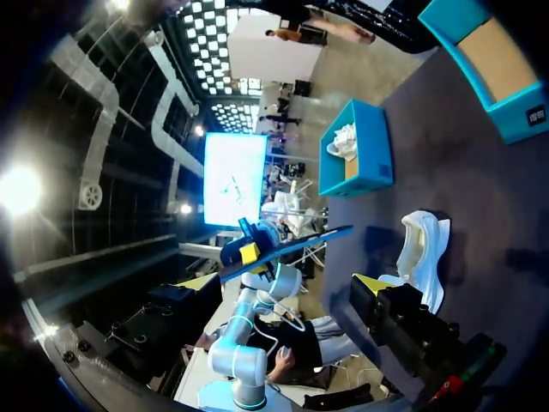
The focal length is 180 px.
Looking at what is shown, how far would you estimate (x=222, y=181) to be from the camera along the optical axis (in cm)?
181.5

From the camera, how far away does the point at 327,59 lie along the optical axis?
10.752ft

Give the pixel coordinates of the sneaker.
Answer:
(422,249)

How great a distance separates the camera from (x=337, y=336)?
3.172ft

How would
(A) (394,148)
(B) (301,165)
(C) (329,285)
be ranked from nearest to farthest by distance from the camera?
1. (A) (394,148)
2. (C) (329,285)
3. (B) (301,165)

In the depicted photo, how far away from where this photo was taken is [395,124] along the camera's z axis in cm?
48.4

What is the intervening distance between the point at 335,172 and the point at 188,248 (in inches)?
270.22

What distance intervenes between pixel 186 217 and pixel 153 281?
2.90 m

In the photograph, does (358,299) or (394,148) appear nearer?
(358,299)

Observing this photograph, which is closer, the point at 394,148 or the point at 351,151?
the point at 394,148

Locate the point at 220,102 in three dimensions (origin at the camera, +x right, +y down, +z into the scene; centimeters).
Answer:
(-280.5, -463.2, 634.9)

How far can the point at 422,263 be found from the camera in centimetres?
27.3

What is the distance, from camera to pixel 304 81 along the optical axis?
4.83m

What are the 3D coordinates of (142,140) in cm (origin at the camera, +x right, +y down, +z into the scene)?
(-425.4, -209.4, 377.8)

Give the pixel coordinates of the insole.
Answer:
(287,245)

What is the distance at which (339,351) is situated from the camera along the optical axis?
33.32 inches

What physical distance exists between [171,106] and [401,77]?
6.55 meters

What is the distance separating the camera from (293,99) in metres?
6.11

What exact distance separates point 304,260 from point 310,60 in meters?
5.68
